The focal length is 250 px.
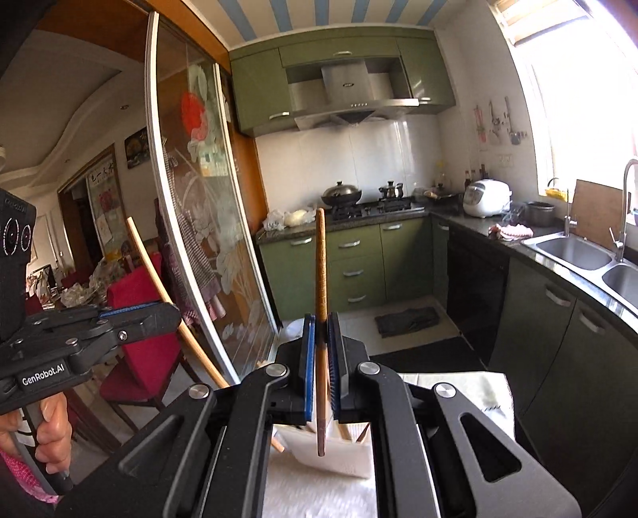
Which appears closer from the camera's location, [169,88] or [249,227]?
[169,88]

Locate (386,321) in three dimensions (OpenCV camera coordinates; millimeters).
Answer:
(535, 446, 1797)

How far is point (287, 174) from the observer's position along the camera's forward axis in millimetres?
2078

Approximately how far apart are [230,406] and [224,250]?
1284 millimetres

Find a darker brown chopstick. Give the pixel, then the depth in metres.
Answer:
(320,279), 0.146 metres

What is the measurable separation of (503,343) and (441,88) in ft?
6.137

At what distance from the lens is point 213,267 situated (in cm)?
109.3

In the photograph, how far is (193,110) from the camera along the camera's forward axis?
3.172 feet

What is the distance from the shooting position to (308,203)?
208.1 cm

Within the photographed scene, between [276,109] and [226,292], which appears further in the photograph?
[276,109]

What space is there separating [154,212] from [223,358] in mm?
2090

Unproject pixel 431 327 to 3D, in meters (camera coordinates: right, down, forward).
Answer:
(0.822, 0.465, 1.595)

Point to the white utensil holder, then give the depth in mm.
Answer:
(339, 454), 245 mm

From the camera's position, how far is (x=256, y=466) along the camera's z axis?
0.133 feet

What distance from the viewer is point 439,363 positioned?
125.5 cm

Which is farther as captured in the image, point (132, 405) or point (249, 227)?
point (249, 227)

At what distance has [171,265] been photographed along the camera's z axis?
1.065 m

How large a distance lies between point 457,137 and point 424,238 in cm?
98.3

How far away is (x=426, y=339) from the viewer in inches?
58.89
